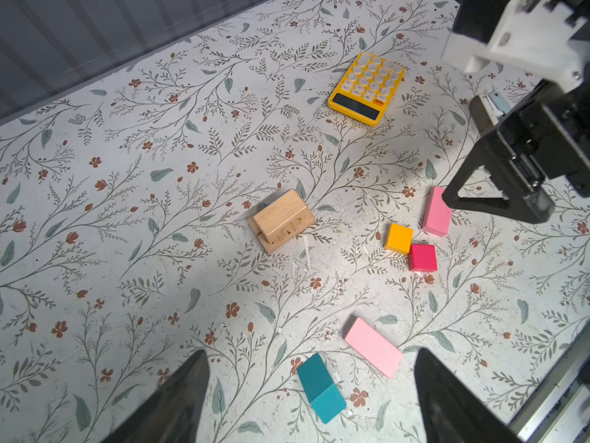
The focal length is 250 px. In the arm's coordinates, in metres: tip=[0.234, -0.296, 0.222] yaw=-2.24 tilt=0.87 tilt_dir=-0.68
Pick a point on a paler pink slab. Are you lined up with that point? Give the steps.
Paler pink slab: pixel (374, 347)
Where the gripper would land if lowered straight down: (308, 346)
Error right in the image ~ 0.072 m
Error up in the image ~ -0.001 m
Image right, in the arm's axes = (cos(yaw), sin(yaw)) = (cos(-2.24), sin(-2.24)) = (-0.620, -0.784)
Image up, in the arm's axes = (-sin(yaw), cos(yaw)) = (0.784, -0.620)
Move = error right * image right + error up * image up = 0.072 * (-0.620, -0.784) + (-0.001) * (0.784, -0.620) = (-0.045, -0.056) m
New position = tip + move = (0.234, -0.296) + (-0.045, -0.056) = (0.189, -0.352) m
Length of the move = sqrt((-0.045)**2 + (-0.056)**2) = 0.072 m
Lined up (within 0.02 m)? 0.072 >= 0.02, so no
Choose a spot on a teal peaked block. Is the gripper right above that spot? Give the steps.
Teal peaked block: pixel (321, 387)
Where the gripper would land if lowered straight down: (308, 346)
Error right in the image ~ 0.013 m
Error up in the image ~ -0.034 m
Image right, in the arm's axes = (cos(yaw), sin(yaw)) = (cos(-2.24), sin(-2.24)) = (-0.620, -0.784)
Image up, in the arm's axes = (-sin(yaw), cos(yaw)) = (0.784, -0.620)
Move = error right * image right + error up * image up = 0.013 * (-0.620, -0.784) + (-0.034) * (0.784, -0.620) = (-0.035, 0.011) m
New position = tip + move = (0.234, -0.296) + (-0.035, 0.011) = (0.199, -0.285) m
Length of the move = sqrt((-0.035)**2 + 0.011**2) = 0.037 m
Lined up (within 0.02 m)? 0.037 >= 0.02, so no
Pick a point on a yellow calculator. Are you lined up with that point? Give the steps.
Yellow calculator: pixel (366, 89)
Where the gripper would land if lowered straight down: (308, 346)
Error right in the image ~ 0.096 m
Error up in the image ~ 0.349 m
Image right, in the arm's axes = (cos(yaw), sin(yaw)) = (cos(-2.24), sin(-2.24)) = (-0.620, -0.784)
Image up, in the arm's axes = (-sin(yaw), cos(yaw)) = (0.784, -0.620)
Move = error right * image right + error up * image up = 0.096 * (-0.620, -0.784) + 0.349 * (0.784, -0.620) = (0.214, -0.292) m
New position = tip + move = (0.234, -0.296) + (0.214, -0.292) = (0.448, -0.588) m
Length of the move = sqrt(0.214**2 + (-0.292)**2) = 0.362 m
Lined up (within 0.02 m)? 0.362 >= 0.02, so no
